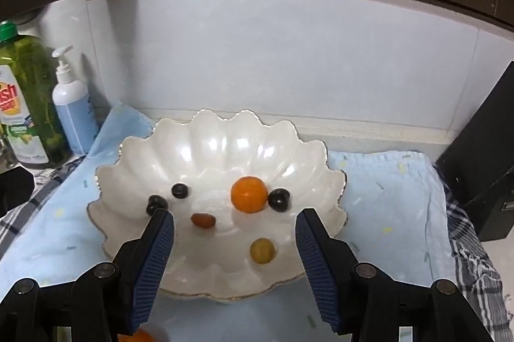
estimated width of the large orange at (247, 191):
4.4 cm
the large orange at (247, 191) range from camera:
33.3 cm
3D dist the white scalloped bowl at (206, 153) to the large orange at (247, 191):
10.8 cm
